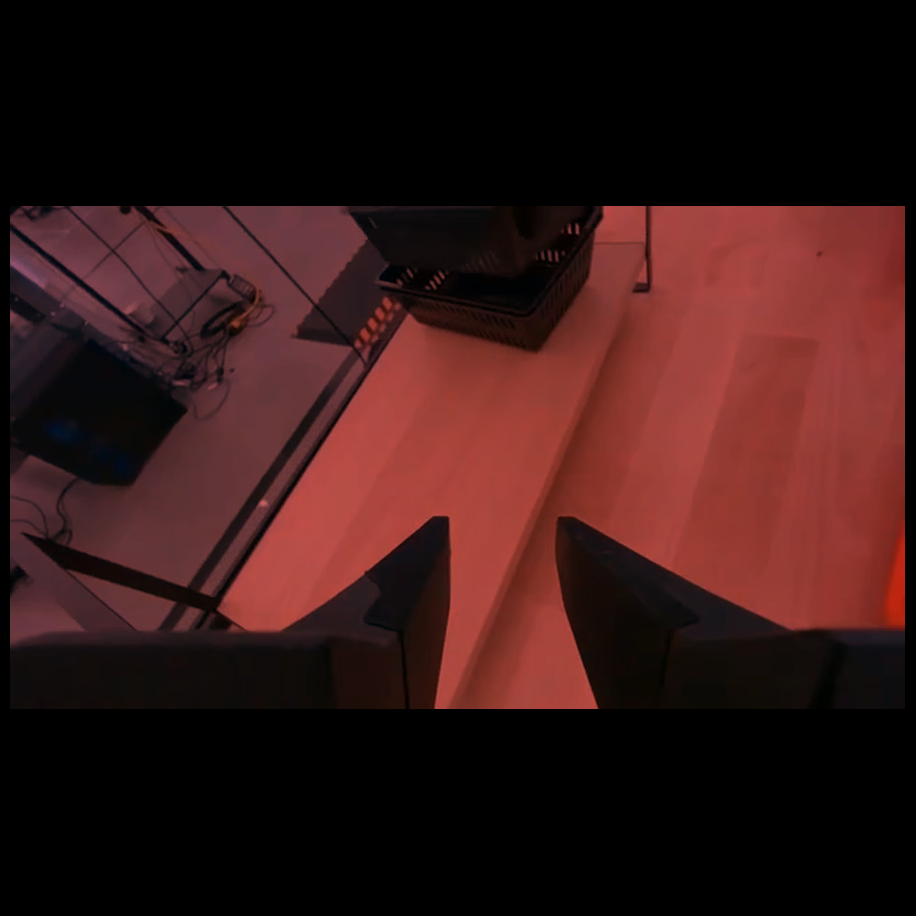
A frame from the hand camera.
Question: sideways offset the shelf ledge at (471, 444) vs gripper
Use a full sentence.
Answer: To be in line with the shelf ledge at (471, 444), the fingertips should slide 0.3 centimeters left.

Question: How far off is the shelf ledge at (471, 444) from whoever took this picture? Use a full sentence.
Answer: The range from the camera to the shelf ledge at (471, 444) is 33.3 centimeters.

